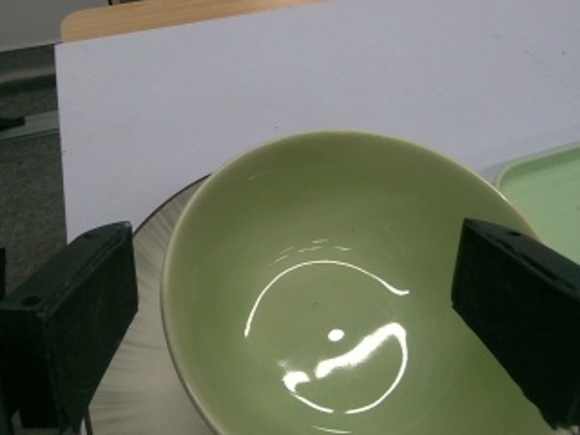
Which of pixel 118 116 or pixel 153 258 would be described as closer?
pixel 153 258

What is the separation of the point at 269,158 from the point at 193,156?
0.350 feet

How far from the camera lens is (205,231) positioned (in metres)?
0.138

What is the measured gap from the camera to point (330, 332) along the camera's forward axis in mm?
168

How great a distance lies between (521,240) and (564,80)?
295 millimetres

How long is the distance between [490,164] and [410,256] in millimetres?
121

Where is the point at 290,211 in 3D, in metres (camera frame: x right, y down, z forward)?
(0.000, -0.003, 0.168)

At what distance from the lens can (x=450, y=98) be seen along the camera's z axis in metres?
0.291

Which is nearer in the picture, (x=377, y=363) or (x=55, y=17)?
(x=377, y=363)

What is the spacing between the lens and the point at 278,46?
0.316 m

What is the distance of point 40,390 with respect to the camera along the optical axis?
6.0 centimetres

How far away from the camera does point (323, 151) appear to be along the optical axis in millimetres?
155

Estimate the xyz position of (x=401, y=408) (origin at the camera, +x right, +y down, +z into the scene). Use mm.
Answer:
(42, 73, 153)

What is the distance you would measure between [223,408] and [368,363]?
7.2 centimetres

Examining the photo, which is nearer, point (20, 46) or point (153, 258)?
point (153, 258)

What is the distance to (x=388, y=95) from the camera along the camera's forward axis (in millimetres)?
289

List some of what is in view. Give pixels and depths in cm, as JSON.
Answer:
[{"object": "cream plate", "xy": [145, 381], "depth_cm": 15.6}, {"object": "pale green bowl", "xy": [341, 299], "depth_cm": 17.5}]

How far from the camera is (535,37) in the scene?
1.142 ft
